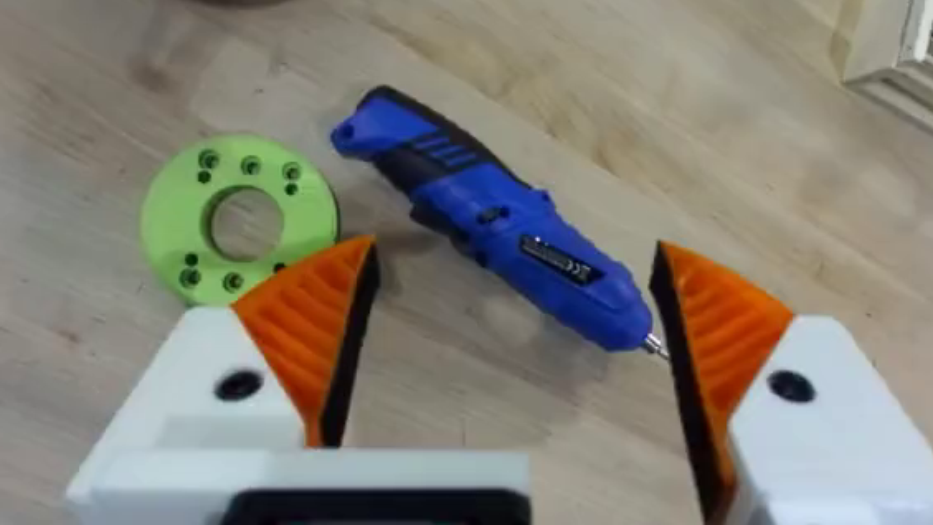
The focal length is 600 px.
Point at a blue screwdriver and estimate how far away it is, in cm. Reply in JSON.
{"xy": [502, 236], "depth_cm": 31.0}
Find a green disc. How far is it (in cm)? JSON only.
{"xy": [240, 218], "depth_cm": 31.7}
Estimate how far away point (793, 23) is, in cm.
42.8
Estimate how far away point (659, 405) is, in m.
0.378
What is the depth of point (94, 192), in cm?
30.0
